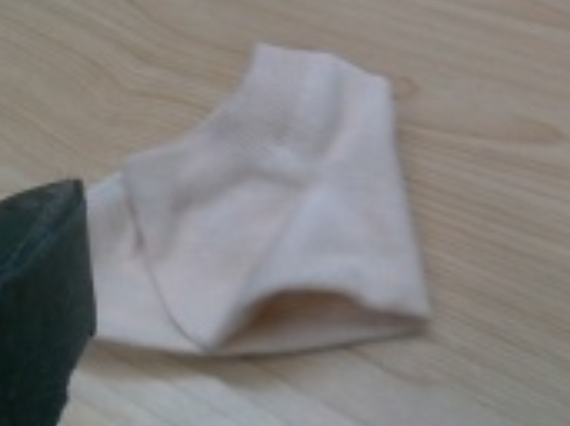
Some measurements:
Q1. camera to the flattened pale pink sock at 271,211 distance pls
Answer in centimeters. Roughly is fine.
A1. 22

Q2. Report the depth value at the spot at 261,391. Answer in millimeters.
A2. 183

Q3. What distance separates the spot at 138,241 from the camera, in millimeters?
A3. 215

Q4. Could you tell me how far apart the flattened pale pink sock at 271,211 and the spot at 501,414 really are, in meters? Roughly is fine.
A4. 0.09

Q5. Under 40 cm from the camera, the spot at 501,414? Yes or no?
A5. yes

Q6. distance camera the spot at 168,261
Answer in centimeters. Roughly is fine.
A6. 21

